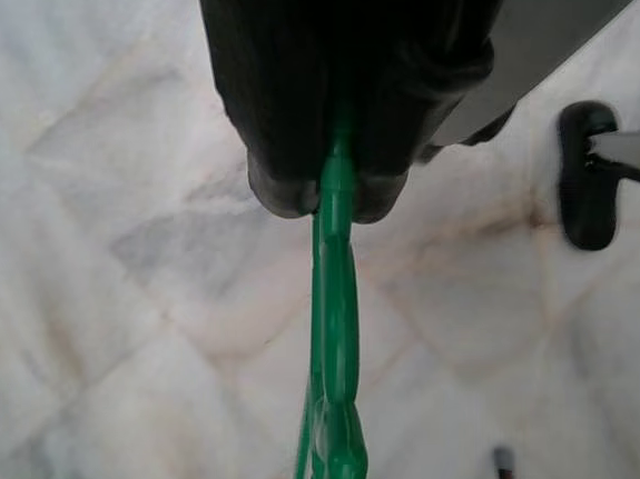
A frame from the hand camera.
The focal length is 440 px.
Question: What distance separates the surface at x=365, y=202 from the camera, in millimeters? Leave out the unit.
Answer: 83

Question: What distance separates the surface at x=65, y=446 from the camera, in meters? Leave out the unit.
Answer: 0.653

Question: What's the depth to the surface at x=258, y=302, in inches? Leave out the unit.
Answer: 24.4

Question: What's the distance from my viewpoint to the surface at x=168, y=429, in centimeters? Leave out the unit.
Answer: 63.9

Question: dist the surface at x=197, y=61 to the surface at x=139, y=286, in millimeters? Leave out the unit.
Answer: 325

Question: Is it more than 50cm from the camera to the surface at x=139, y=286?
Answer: yes

